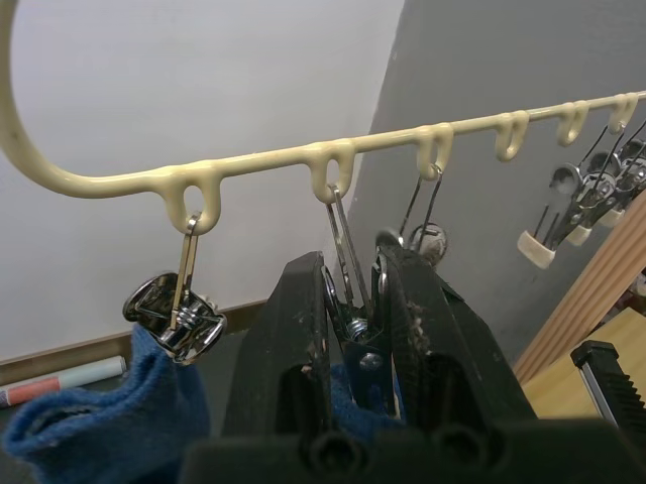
Range to the spot at (215, 204)? A rough figure will do. Answer: 4 inches
Say the depth of the spot at (14, 129). A rough figure will do. Answer: 4 inches
Distance from camera to the spot at (31, 393) minus distance to the spot at (543, 409): what is it? A rough figure will do. Answer: 18 inches
Is the spot at (375, 71) farther from the camera than the spot at (461, 372)? Answer: yes
How far from the camera would you say the spot at (341, 327) is? A rough figure will do. Answer: 4 inches
